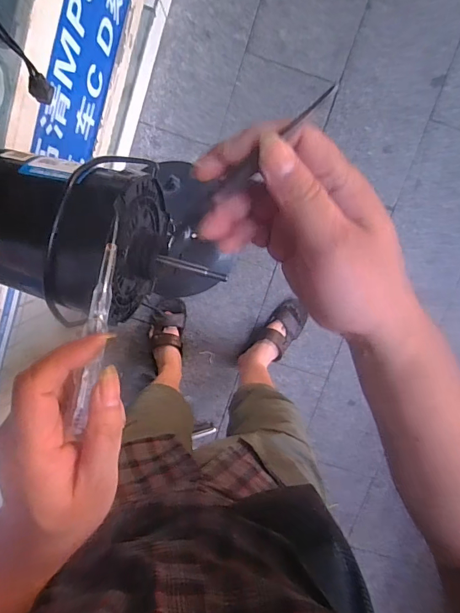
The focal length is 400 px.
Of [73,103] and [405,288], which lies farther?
[73,103]

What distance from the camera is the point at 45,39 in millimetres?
665

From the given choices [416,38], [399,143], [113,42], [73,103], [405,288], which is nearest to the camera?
[405,288]

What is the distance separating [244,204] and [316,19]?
1.424m

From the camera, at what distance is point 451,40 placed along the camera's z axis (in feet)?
4.429

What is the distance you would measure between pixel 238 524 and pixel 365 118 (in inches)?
56.76

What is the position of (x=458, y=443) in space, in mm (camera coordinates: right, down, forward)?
(156, 94, 273)

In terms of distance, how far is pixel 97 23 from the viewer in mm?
902

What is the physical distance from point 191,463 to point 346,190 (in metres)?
0.484

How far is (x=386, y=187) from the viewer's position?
4.831 feet

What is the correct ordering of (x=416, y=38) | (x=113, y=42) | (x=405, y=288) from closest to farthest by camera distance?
(x=405, y=288), (x=113, y=42), (x=416, y=38)

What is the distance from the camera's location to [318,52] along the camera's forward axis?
4.333 ft

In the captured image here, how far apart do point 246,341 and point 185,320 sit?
23.0 cm

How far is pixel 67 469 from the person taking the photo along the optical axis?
0.762 feet

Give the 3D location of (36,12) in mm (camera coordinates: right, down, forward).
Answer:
(-304, -460, 626)

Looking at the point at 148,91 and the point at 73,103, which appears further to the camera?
the point at 148,91

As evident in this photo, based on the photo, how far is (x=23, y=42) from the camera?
0.619m

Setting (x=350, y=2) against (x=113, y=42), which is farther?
(x=350, y=2)

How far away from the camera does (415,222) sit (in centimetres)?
147.7

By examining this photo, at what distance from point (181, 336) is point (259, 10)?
111.0 centimetres

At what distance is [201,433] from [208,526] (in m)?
1.113

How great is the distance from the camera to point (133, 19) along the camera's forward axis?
3.474 feet

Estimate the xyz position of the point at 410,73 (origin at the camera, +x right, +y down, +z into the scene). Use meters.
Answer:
(0.594, -0.768, 1.315)
